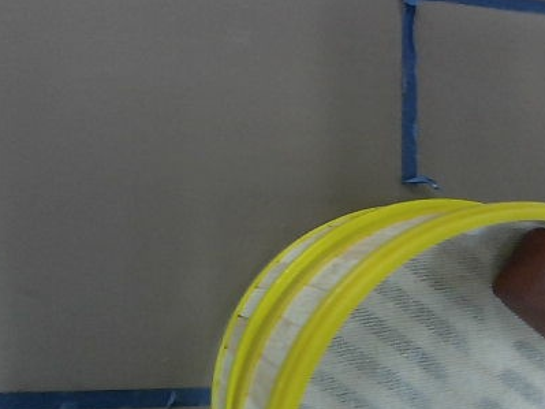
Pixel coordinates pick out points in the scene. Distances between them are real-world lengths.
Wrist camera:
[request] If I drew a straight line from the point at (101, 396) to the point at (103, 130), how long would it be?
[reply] Somewhere around 5.5in.
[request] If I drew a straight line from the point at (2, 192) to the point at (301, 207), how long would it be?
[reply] Somewhere around 6.3in.
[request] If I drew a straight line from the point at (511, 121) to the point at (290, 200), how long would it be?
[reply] Somewhere around 6.0in.
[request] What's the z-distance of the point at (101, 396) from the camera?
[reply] The depth is 12.9in.
